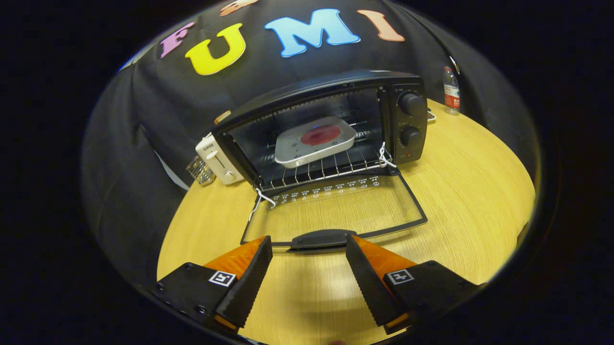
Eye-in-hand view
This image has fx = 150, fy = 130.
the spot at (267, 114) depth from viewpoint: 6.9 in.
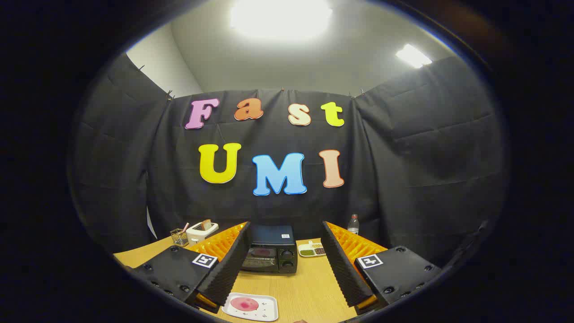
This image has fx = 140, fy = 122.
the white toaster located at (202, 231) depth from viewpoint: 18.0 in.
